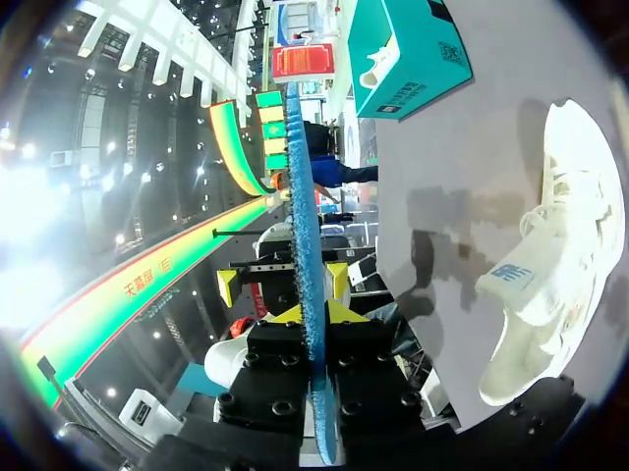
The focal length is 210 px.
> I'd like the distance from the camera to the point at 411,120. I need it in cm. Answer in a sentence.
The distance from the camera to the point at 411,120 is 47.7 cm.
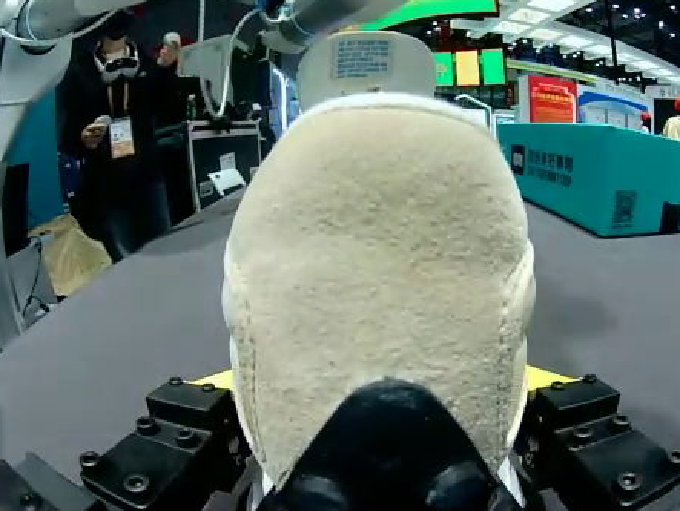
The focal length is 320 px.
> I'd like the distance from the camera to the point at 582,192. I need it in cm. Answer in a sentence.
The distance from the camera to the point at 582,192 is 33.6 cm.
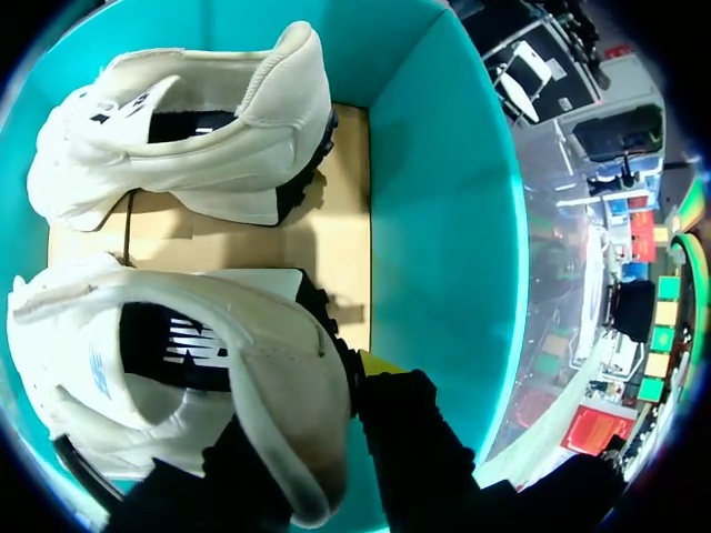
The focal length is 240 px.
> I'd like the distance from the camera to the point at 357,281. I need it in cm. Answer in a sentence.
The distance from the camera to the point at 357,281 is 19.3 cm.
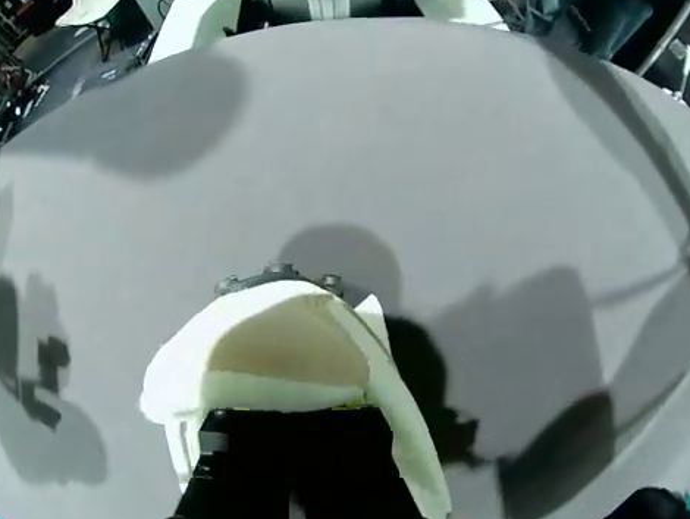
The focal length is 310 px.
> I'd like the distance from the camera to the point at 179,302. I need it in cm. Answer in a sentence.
The distance from the camera to the point at 179,302 is 17.3 cm.
